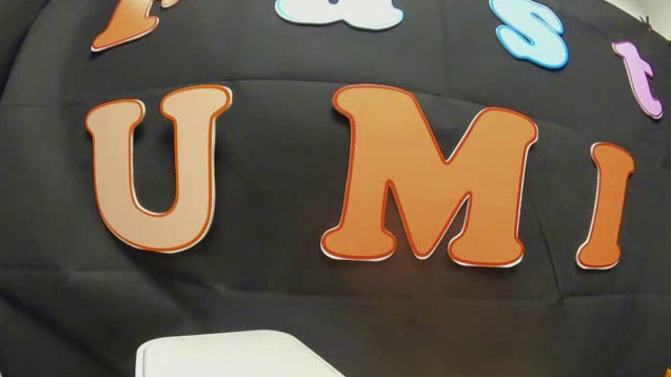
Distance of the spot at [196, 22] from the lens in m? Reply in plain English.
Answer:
The distance between the lens and the spot at [196, 22] is 0.589 meters.
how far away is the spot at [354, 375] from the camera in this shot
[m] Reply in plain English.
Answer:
From the viewpoint of this photo, the spot at [354, 375] is 0.602 meters away.
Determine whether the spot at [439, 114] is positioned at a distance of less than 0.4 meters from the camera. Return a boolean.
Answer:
False
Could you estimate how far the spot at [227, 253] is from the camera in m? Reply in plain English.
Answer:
In this image, the depth of the spot at [227, 253] is roughly 0.581 meters.
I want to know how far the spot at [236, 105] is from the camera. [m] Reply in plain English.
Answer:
The camera sees the spot at [236, 105] at a depth of 0.581 meters.
